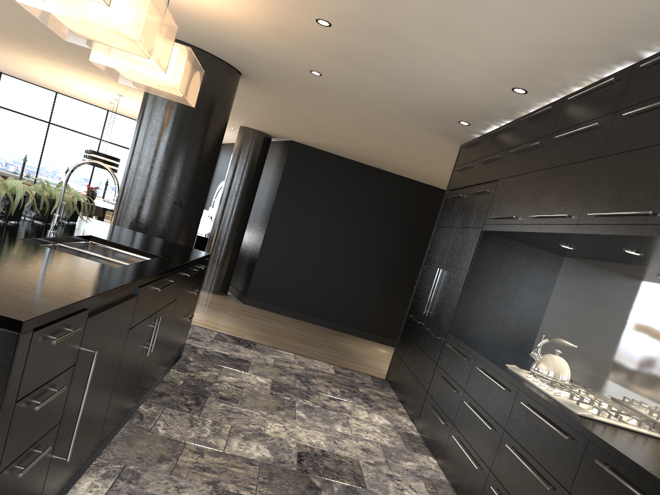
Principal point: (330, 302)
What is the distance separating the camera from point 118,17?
2508mm

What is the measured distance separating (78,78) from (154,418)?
27.3 feet

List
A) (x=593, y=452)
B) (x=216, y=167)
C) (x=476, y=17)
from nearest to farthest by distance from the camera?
(x=593, y=452)
(x=476, y=17)
(x=216, y=167)

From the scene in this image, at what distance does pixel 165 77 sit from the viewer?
340 cm

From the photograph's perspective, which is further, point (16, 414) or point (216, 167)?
point (216, 167)

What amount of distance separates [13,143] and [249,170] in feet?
22.3

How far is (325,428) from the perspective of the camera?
3.85 metres

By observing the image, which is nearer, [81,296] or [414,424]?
[81,296]

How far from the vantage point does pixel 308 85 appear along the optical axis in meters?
5.26

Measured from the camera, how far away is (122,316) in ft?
7.44

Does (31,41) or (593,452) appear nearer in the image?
(593,452)

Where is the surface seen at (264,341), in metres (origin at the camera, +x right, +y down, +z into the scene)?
(-0.81, 0.48, 7.02)

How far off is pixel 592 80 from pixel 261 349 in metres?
3.63

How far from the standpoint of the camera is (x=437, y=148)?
6.28 metres

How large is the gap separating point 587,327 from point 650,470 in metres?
2.00

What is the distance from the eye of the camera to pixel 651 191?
2.36m

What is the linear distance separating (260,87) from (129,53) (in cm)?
312

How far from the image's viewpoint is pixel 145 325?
2774 mm

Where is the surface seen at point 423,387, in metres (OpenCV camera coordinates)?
(0.76, 0.69, 4.61)

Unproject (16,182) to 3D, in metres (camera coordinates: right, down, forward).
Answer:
(-1.53, -0.58, 2.78)

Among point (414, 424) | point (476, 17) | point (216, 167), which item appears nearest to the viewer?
point (476, 17)

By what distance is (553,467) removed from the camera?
97.4 inches

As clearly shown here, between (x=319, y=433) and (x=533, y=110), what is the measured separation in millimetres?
2697
